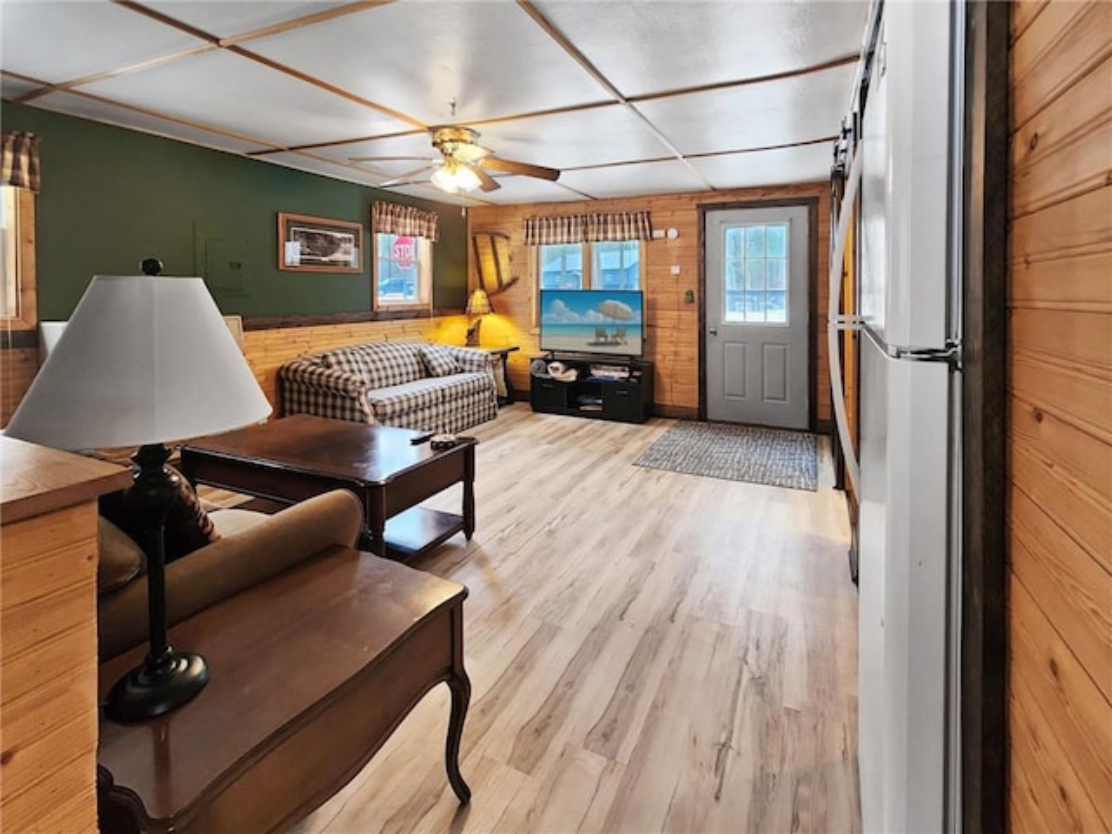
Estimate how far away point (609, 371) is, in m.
6.535
